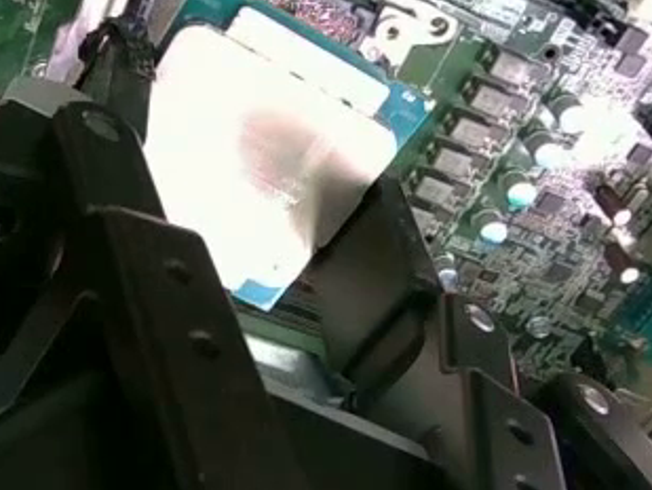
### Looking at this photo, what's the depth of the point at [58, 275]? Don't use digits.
nine centimetres

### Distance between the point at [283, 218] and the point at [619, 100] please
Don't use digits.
thirteen centimetres

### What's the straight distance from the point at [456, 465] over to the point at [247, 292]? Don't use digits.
seven centimetres

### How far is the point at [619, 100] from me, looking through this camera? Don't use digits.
twenty-five centimetres

